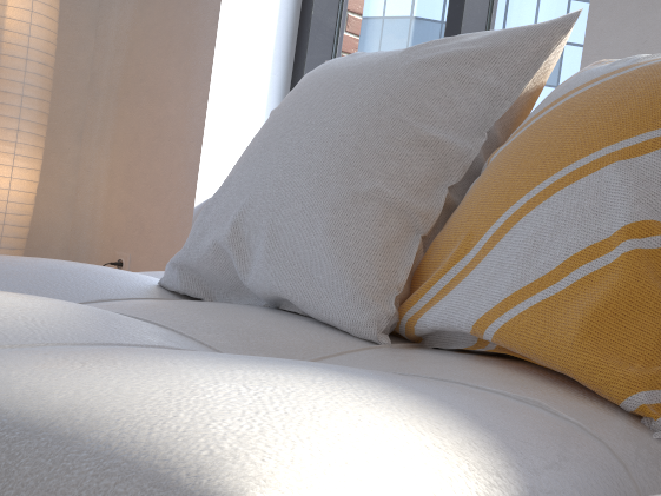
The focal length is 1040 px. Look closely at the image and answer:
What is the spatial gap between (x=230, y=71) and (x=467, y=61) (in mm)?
2140

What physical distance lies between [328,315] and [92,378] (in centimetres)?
54

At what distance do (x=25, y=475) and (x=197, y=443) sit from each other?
95mm

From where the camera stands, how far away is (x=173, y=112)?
3.41m

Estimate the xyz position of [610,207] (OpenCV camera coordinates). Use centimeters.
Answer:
(26, -4, 95)

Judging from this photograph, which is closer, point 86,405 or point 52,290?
point 86,405

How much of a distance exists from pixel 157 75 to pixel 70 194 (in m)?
0.58

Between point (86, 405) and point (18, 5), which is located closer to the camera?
point (86, 405)

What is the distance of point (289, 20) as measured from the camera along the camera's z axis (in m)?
3.51

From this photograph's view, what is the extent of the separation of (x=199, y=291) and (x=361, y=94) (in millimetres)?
361

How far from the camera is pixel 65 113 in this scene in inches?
147

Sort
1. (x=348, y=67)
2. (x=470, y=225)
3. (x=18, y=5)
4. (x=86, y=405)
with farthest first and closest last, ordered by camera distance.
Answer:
(x=18, y=5) > (x=348, y=67) > (x=470, y=225) > (x=86, y=405)

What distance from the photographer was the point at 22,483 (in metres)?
0.55

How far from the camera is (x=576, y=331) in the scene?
89 centimetres

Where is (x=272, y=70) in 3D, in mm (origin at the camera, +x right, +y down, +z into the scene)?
(-188, -584, 3485)

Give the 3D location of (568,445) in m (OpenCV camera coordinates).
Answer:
(0.17, 0.14, 0.72)

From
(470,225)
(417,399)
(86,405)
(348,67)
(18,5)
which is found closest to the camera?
(86,405)

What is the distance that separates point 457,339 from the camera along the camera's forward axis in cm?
111

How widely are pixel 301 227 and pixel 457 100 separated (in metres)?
0.25

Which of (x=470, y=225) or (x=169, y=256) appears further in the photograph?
(x=169, y=256)

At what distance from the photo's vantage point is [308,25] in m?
3.52

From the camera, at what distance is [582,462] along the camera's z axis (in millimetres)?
707

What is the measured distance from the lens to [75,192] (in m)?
3.75
